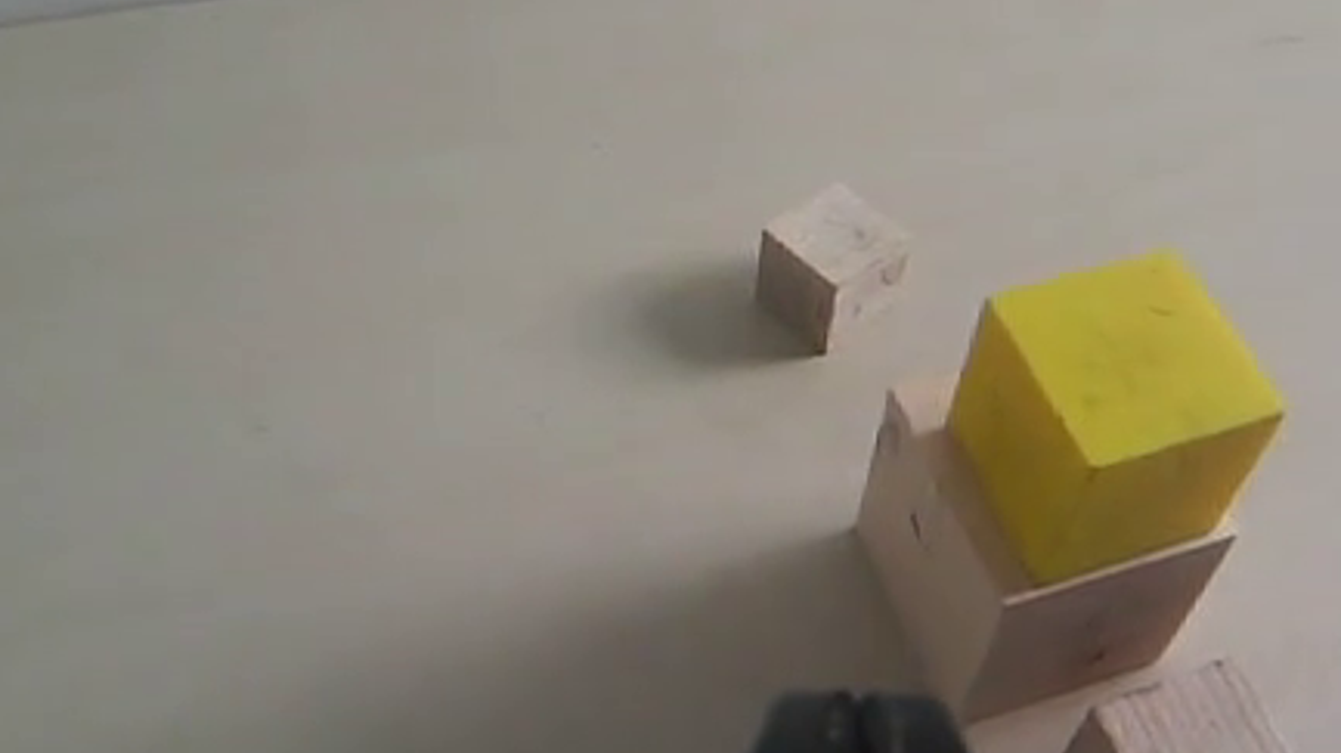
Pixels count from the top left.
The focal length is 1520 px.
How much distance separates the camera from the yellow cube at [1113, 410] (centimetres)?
39.2 cm
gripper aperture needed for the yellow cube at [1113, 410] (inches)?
3.2 in
